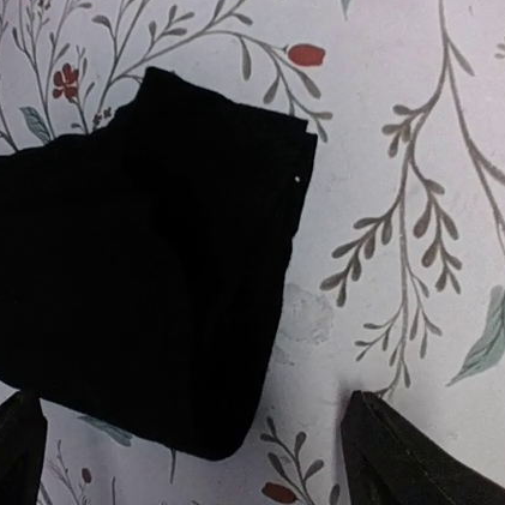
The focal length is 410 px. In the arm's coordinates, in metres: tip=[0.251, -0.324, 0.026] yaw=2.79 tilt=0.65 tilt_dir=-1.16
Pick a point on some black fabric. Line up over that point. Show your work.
Black fabric: at (102, 270)
Where the gripper would land: (230, 386)
Gap right in the picture ≈ -0.047 m
Gap up in the picture ≈ 0.032 m
Picture right, in the arm's axes = (cos(yaw), sin(yaw)) = (cos(2.79), sin(2.79)) = (-0.939, 0.344)
Picture up, in the arm's axes = (-sin(yaw), cos(yaw)) = (-0.344, -0.939)
Move = gap right × picture right + gap up × picture up = -0.047 × (-0.939, 0.344) + 0.032 × (-0.344, -0.939) = (0.033, -0.046) m
Target = tip + move = (0.251, -0.324) + (0.033, -0.046) = (0.284, -0.370) m
Distance to move = √(0.033² + (-0.046)²) = 0.057 m
Lined up already (within 0.02 m)? 0.057 ≥ 0.02, so no
